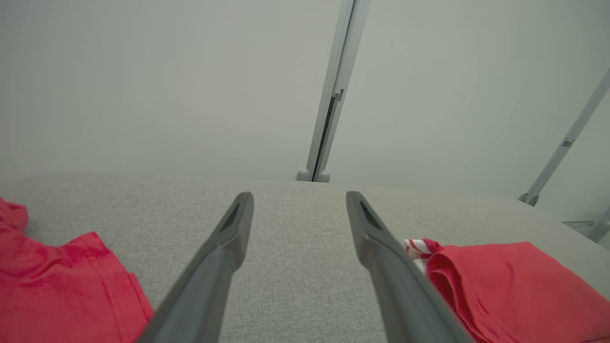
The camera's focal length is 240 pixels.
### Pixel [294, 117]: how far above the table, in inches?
about 2.0 inches

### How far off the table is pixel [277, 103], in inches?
about 3.4 inches

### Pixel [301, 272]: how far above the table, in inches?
about 0.0 inches

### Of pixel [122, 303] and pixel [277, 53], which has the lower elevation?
pixel [122, 303]

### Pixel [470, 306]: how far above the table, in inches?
about 0.9 inches

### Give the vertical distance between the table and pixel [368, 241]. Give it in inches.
about 5.1 inches

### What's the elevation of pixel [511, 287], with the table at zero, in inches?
about 1.2 inches

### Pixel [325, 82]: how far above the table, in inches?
about 6.2 inches

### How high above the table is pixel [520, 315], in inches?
about 0.8 inches

